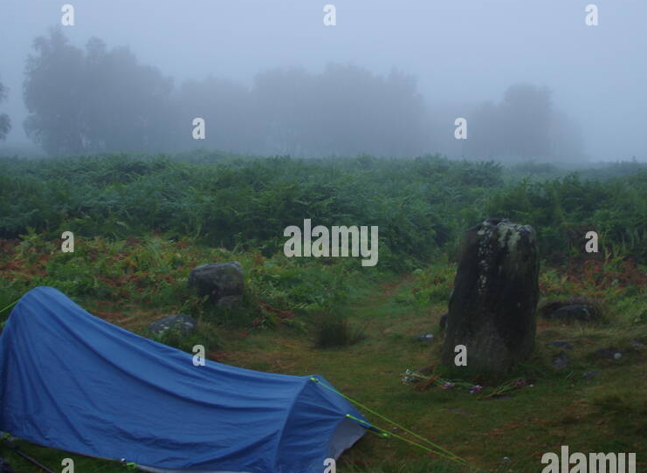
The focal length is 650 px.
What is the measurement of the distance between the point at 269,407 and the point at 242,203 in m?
12.3

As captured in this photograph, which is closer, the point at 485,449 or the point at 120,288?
the point at 485,449

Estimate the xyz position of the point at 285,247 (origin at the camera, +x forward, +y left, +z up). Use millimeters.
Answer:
(16238, 957, -292)

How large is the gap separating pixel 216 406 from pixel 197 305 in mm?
4935

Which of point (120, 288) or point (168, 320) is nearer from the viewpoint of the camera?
point (168, 320)

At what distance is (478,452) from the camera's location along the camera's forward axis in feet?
21.0

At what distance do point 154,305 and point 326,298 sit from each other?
11.1 feet

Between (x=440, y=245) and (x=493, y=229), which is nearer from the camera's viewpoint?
(x=493, y=229)

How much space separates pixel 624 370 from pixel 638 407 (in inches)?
53.1

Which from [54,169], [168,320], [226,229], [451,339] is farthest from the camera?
[54,169]

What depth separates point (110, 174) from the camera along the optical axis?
22.9 meters

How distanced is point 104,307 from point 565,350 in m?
7.91

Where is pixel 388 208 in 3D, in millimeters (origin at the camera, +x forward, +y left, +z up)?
(20348, -2045, 859)

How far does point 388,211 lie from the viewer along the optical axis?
1985 cm

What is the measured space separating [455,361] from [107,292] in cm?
705

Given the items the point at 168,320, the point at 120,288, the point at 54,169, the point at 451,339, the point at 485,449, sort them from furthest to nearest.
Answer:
1. the point at 54,169
2. the point at 120,288
3. the point at 168,320
4. the point at 451,339
5. the point at 485,449

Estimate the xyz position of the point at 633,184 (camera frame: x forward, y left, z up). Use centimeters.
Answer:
(2281, -1086, 179)

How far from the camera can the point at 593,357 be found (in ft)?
28.1

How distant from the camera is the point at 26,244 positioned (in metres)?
15.3

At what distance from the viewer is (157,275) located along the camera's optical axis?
1312 cm

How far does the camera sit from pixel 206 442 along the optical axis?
20.6ft

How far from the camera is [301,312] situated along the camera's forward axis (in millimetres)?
12282

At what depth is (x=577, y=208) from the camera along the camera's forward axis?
1821 cm
